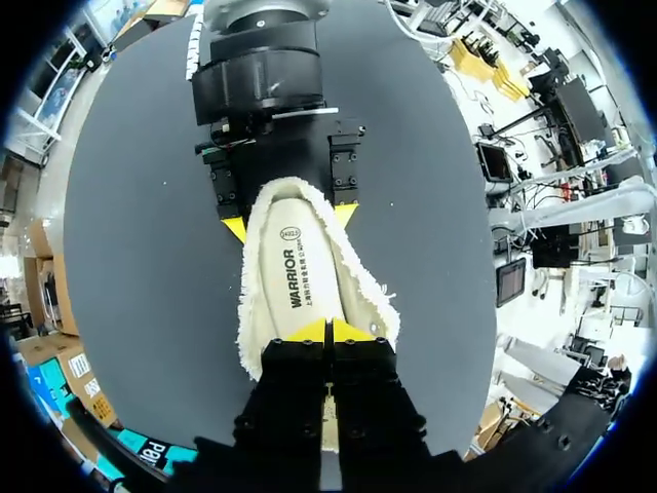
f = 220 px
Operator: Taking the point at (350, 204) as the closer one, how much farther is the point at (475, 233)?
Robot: ~6.7 centimeters
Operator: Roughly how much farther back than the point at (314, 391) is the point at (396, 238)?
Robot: ~16.2 centimeters
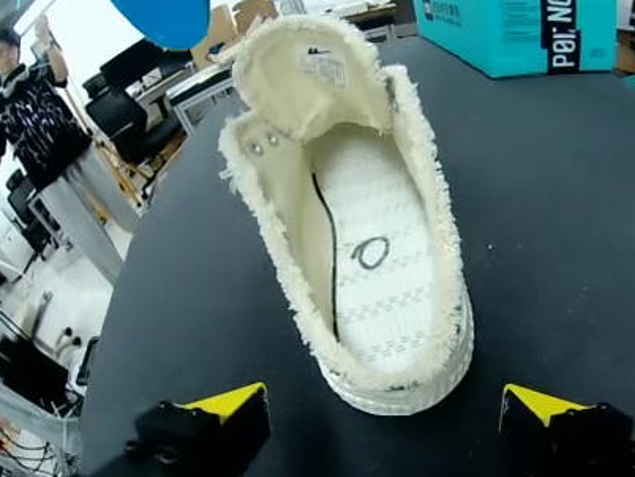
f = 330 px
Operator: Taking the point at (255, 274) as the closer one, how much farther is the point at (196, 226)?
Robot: ~8.0 centimeters
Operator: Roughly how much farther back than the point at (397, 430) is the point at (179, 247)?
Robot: ~17.3 centimeters
